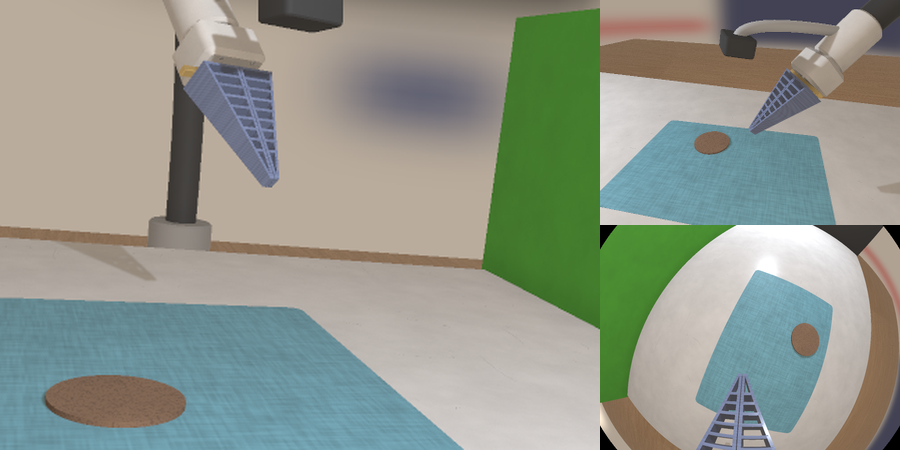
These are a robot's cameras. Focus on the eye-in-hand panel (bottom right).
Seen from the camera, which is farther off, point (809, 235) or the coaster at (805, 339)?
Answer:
Farther: point (809, 235)
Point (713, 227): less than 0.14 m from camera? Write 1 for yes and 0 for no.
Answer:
0
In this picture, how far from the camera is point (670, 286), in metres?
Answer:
0.304 m, roughly.
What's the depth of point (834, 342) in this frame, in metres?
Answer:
Maybe 0.278 m.
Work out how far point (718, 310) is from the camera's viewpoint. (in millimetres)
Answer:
I'd say 287 mm.
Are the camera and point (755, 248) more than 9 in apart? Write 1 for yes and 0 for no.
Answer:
1
